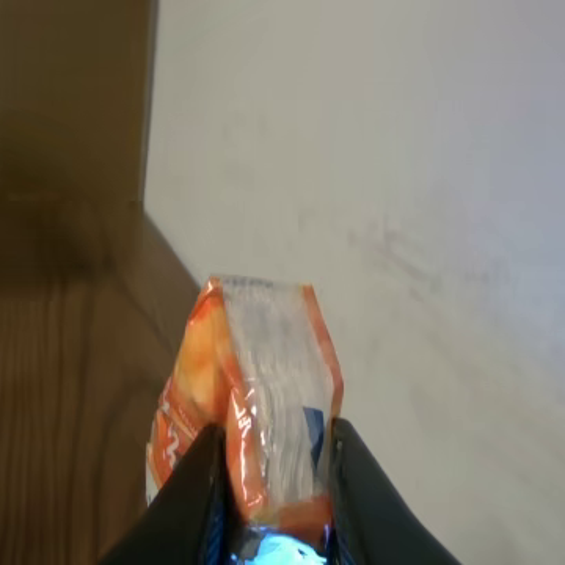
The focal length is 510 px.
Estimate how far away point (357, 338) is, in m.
0.31
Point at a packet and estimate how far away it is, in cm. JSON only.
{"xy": [253, 383], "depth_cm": 8.6}
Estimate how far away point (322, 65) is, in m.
0.34
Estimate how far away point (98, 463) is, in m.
0.30
